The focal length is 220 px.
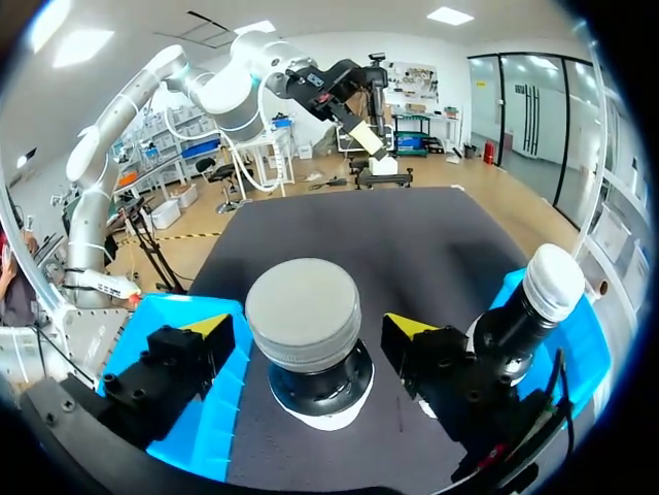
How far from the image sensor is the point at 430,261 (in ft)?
1.13

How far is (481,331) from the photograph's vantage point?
10.5cm

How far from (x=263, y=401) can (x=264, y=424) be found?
29mm

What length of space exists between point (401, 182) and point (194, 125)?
4.01 meters

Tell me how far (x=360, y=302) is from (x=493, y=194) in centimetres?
289.9

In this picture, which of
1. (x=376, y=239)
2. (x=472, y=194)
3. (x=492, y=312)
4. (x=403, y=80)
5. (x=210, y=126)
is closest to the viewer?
(x=492, y=312)

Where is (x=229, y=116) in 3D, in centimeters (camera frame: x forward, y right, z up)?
(33.2, -16.4, 23.3)

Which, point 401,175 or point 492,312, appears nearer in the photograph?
point 492,312

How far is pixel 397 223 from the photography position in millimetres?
445

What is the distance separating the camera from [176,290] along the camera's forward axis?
4.234 ft

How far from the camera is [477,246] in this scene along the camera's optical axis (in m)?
0.35

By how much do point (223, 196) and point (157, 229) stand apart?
1060 mm

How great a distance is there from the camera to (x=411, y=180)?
227.7cm

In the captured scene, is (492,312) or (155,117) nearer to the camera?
(492,312)

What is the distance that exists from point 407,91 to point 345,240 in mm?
4328

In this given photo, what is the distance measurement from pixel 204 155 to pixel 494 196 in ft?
16.27

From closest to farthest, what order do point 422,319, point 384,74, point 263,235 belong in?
point 422,319, point 263,235, point 384,74

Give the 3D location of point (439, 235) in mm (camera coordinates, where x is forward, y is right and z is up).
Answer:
(397, 248, 12)

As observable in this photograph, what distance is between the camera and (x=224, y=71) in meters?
0.29

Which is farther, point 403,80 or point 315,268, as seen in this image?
point 403,80

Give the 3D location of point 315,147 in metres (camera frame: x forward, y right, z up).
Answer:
(3.747, -0.037, 1.714)

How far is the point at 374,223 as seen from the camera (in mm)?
455

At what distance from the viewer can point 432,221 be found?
1.439ft
